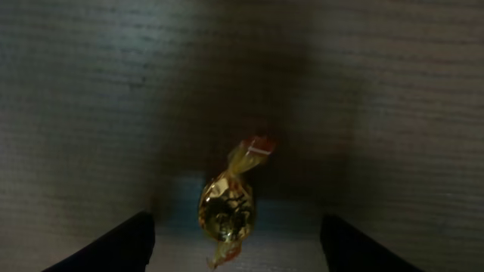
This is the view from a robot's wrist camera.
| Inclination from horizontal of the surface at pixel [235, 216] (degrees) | 8 |
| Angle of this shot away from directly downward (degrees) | 20 |
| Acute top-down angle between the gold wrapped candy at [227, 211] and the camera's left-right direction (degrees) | 77 |
